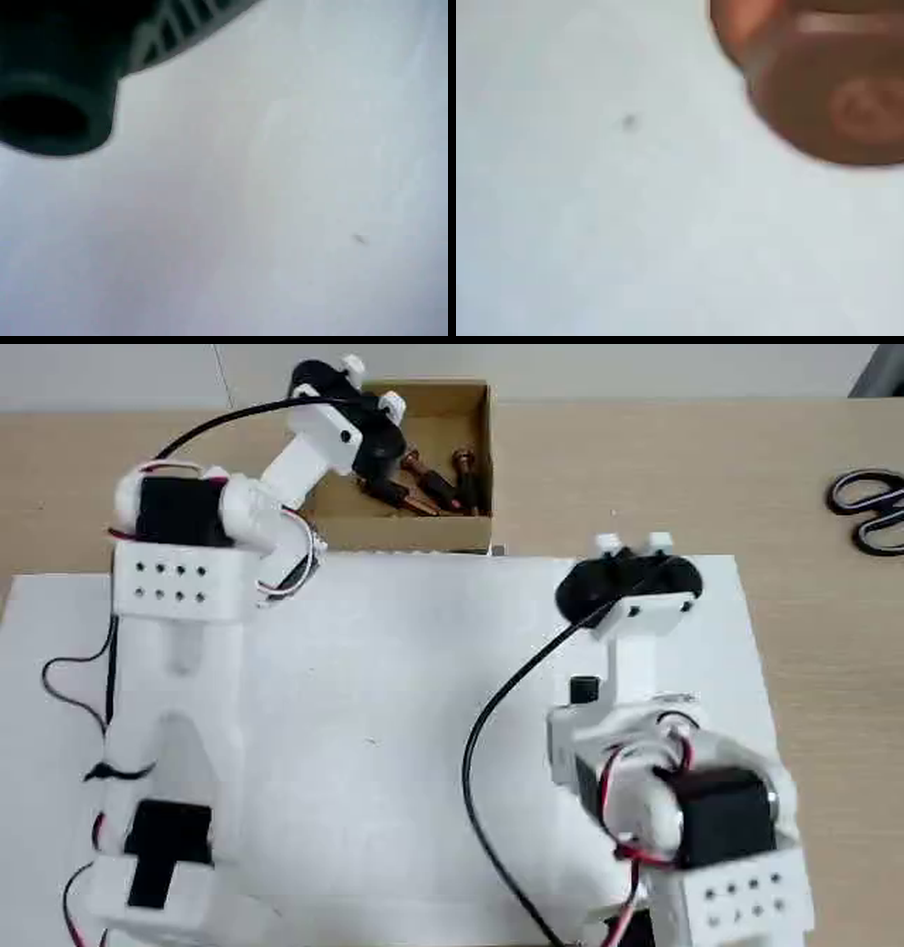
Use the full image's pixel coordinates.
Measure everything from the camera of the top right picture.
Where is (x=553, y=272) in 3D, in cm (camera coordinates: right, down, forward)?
(-5.1, 4.2, 27.8)

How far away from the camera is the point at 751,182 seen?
25.8 cm

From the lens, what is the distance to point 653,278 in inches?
10.76

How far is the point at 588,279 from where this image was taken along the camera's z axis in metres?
0.28

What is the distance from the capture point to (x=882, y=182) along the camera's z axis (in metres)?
0.25

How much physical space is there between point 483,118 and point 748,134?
0.335 feet

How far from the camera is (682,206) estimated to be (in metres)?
0.26

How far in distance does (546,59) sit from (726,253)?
101 millimetres

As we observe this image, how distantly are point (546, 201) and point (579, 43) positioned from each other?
6.4 cm

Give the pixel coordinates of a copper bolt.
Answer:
(872,26)

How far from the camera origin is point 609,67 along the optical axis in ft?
0.83

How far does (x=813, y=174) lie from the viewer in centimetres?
25.4

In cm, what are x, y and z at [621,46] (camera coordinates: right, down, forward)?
(-2.1, -4.5, 25.1)

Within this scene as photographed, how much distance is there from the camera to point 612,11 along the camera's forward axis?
24.7 cm

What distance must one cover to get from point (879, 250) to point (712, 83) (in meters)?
0.09
